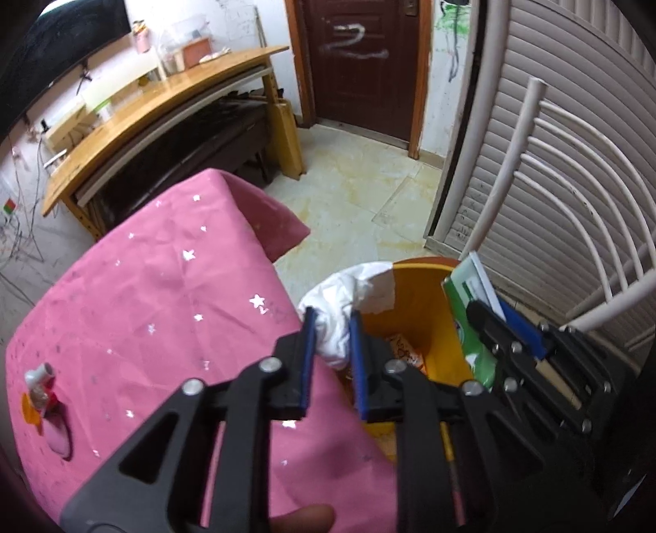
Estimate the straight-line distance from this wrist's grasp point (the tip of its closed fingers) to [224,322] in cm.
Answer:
7.3

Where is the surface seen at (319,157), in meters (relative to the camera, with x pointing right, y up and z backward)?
(-0.078, 0.627, -1.482)

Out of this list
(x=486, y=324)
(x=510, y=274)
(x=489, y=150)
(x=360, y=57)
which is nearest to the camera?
(x=486, y=324)

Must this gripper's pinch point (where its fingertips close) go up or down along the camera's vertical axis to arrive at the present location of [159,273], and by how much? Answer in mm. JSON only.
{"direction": "up", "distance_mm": 22}

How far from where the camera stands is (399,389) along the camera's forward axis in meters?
0.07

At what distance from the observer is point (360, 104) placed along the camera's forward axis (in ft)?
4.62

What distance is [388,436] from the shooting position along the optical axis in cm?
34.1

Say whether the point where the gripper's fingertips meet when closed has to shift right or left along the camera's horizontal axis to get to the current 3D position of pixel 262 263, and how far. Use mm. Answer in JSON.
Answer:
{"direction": "left", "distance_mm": 50}

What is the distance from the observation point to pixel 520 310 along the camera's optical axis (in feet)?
2.80

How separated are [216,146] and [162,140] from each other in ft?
1.13

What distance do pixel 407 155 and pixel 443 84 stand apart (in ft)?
1.80

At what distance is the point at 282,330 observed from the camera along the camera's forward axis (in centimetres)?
14.8

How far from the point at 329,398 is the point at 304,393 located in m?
0.07

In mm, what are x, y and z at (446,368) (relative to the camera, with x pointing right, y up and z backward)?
(197, -189, -373)

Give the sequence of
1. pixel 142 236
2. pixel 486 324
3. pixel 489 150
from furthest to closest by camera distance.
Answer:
1. pixel 489 150
2. pixel 142 236
3. pixel 486 324

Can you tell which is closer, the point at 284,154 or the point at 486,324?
the point at 486,324

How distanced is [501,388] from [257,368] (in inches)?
3.95

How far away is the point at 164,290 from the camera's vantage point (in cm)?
16.7

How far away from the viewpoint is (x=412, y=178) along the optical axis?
133.0cm

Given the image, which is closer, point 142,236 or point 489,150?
point 142,236

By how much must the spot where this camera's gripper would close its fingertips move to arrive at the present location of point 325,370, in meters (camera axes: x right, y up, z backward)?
(-0.004, -0.030, -0.007)

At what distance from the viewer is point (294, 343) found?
9.2 centimetres

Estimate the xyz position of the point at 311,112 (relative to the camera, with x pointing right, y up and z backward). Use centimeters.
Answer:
(-15.3, 108.1, -163.8)

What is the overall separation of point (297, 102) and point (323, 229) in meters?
1.12

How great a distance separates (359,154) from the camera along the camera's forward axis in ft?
4.84

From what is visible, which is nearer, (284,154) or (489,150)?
(489,150)

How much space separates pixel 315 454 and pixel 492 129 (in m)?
0.75
